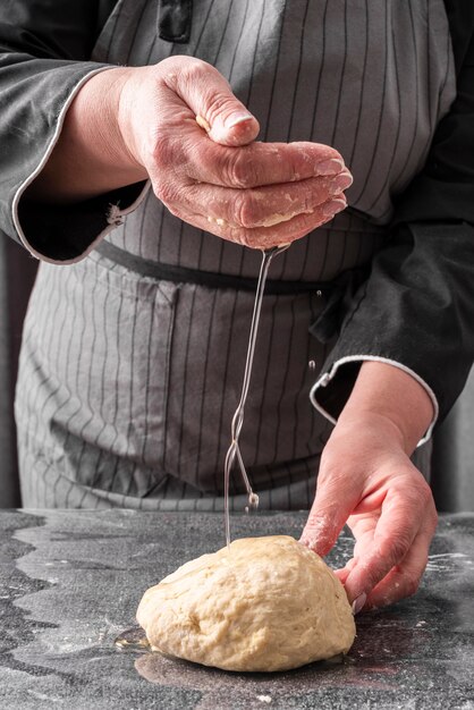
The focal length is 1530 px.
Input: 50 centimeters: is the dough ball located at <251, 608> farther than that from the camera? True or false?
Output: True.
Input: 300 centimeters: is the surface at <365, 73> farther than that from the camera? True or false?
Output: False.
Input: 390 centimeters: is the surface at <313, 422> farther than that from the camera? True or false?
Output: False.
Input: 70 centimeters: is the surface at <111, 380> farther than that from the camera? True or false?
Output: True.
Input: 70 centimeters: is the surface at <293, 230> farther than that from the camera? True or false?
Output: True.
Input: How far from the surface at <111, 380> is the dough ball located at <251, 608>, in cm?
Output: 48.0
